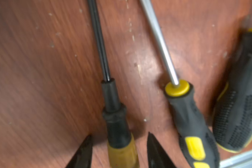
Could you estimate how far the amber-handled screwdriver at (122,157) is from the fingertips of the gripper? 1.5 cm away.
